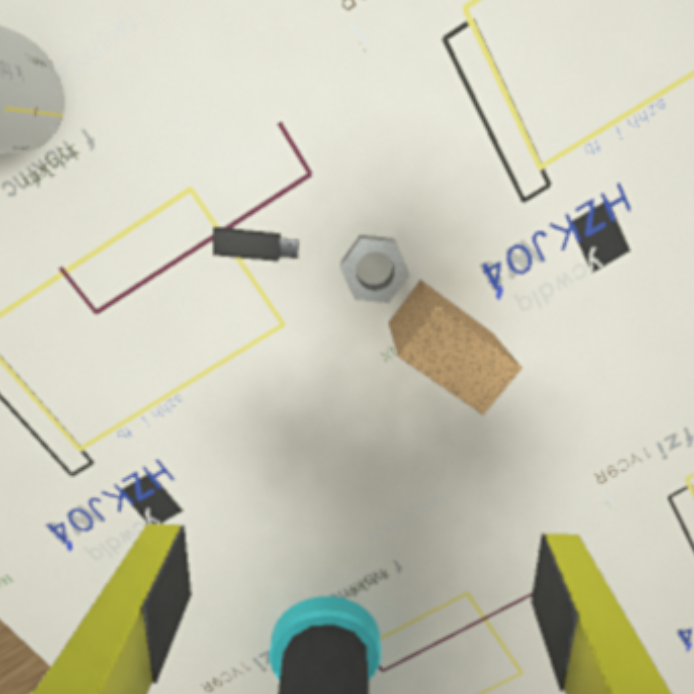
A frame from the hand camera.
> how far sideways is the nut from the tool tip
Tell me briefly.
That's 0.005 m to the right.
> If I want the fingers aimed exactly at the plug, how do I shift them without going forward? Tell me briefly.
I'd say 0.074 m to the left and 0.008 m up.
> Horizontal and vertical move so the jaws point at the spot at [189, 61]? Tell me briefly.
Shift 0.105 m to the left and 0.113 m up.
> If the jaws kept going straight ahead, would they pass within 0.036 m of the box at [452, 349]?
No.
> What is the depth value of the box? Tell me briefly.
0.354 m or so.
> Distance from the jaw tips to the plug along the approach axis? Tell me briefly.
Approx. 0.301 m.
